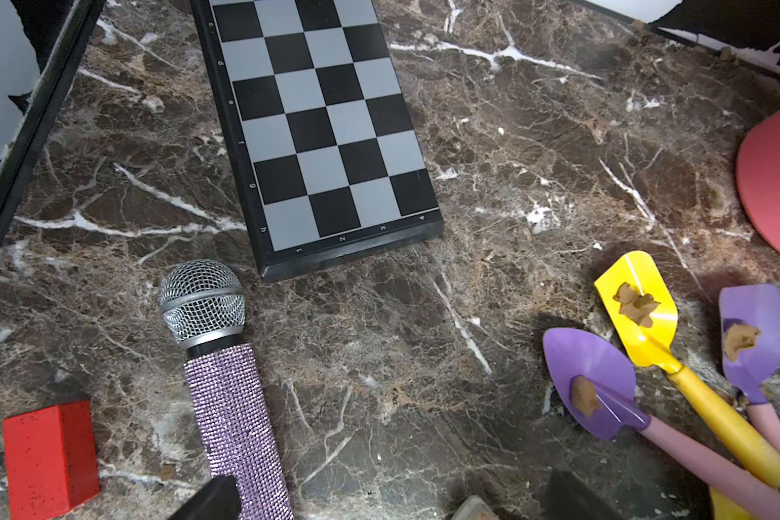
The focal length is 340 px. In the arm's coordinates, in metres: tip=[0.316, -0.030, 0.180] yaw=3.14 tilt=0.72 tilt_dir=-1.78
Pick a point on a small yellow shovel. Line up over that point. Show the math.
Small yellow shovel: at (634, 271)
Spot straight below the gripper: (348, 420)
Offset right in the picture: about 0.246 m
Offset up in the picture: about 0.113 m
Picture right, in the arm's axes = (cos(yaw), sin(yaw)) = (cos(3.14), sin(3.14)) = (-1.000, 0.002)
Picture up, in the arm's axes = (-sin(yaw), cos(yaw)) = (-0.002, -1.000)
Move = offset right * picture right + offset up * picture up = 0.246 * (-1.000, 0.002) + 0.113 * (-0.002, -1.000) = (-0.246, -0.113) m
Goal = tip + move = (0.316, -0.030) + (-0.246, -0.113) = (0.070, -0.143) m
Distance to move = sqrt((-0.246)^2 + (-0.113)^2) = 0.271 m
Lined up before moving (within 0.02 m)? 0.271 >= 0.02, so no
